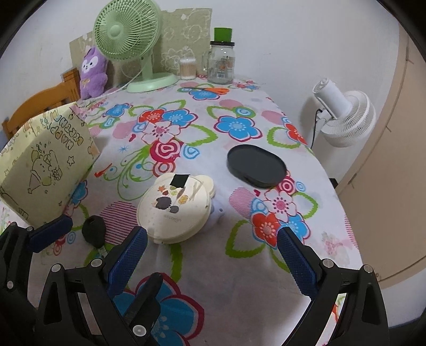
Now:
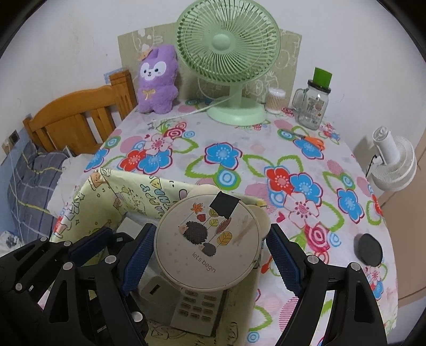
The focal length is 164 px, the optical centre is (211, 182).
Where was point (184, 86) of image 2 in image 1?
[117, 73]
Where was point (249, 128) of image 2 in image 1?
[153, 91]
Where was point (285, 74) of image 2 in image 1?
[199, 45]
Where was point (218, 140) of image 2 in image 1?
[120, 103]
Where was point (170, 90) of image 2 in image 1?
[100, 76]
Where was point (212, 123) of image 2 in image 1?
[125, 94]
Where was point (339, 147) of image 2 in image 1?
[252, 92]
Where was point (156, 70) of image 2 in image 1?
[91, 63]
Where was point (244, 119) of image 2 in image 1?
[149, 85]
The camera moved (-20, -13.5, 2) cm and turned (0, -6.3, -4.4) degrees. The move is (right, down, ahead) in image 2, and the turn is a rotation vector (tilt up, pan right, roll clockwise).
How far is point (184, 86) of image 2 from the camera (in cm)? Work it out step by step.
Same point in image 1: (117, 73)
Lens distortion: too large to triangulate
Depth ≈ 48.5 cm
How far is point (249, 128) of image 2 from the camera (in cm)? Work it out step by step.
Same point in image 1: (153, 91)
Lens distortion: too large to triangulate
Depth ≈ 39.4 cm
